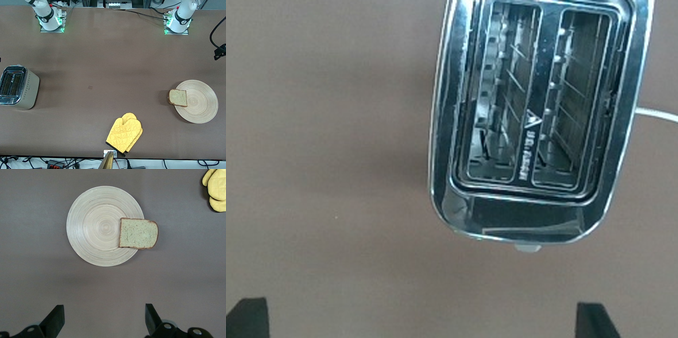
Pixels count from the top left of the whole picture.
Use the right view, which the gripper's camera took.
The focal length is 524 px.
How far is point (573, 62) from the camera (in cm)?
46.1
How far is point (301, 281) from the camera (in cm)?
63.4
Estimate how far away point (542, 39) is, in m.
0.387
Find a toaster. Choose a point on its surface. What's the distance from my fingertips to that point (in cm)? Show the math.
Where the fingertips would meet: pixel (427, 314), depth: about 16.4 cm
Toaster: pixel (542, 116), depth: about 40.4 cm
Ahead = object depth - fingertip depth = 40.4 - 16.4 = 24.0 cm
Right of the fingertips: about 7.3 cm
Down from the fingertips: about -6.6 cm
Straight-line distance = sqrt(ahead^2 + right^2 + down^2) = sqrt(24.0^2 + 7.3^2 + (-6.6)^2) = 25.9 cm
